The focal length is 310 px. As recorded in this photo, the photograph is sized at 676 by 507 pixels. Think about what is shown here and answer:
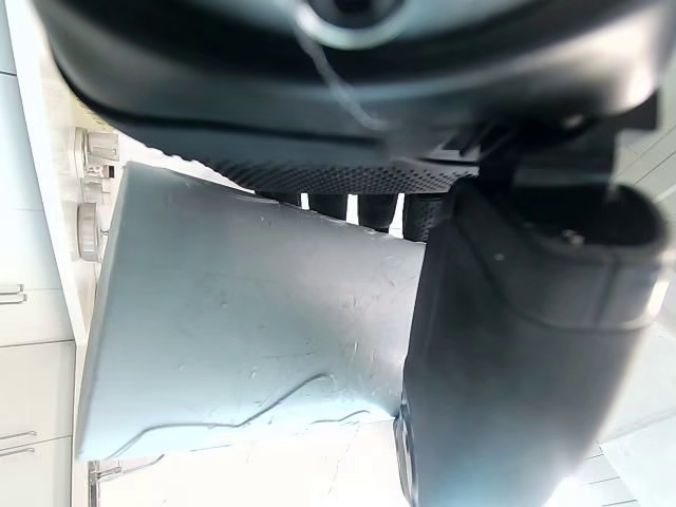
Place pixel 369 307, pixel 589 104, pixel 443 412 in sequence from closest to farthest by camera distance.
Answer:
pixel 589 104, pixel 443 412, pixel 369 307

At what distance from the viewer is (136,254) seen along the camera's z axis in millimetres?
64

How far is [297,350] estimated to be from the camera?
0.079 m

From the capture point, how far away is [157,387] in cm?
6.6

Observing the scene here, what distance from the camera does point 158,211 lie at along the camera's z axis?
66 mm

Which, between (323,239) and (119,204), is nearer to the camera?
(119,204)

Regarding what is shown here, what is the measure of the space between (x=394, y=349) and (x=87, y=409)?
0.234 feet

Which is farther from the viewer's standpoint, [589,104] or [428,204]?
[428,204]

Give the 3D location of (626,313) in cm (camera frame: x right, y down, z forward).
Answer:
(4.0, 0.6, 4.6)

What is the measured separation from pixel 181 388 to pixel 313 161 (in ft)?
0.183

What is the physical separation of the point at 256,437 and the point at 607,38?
3.69 inches

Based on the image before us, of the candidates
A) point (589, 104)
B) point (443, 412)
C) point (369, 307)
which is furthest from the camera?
point (369, 307)

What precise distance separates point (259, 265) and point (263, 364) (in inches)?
0.94

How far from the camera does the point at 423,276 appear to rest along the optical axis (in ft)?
0.225

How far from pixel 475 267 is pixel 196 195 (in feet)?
0.196

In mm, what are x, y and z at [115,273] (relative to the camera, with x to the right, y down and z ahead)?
(-46, 1, 62)

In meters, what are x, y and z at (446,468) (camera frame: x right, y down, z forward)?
(0.019, 0.041, 0.066)

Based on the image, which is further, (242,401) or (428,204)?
(428,204)

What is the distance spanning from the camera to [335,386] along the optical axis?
0.278 ft

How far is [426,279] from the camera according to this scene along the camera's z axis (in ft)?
0.222

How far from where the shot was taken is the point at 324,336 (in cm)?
8.3

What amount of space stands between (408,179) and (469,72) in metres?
0.030

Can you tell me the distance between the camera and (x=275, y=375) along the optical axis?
0.077m
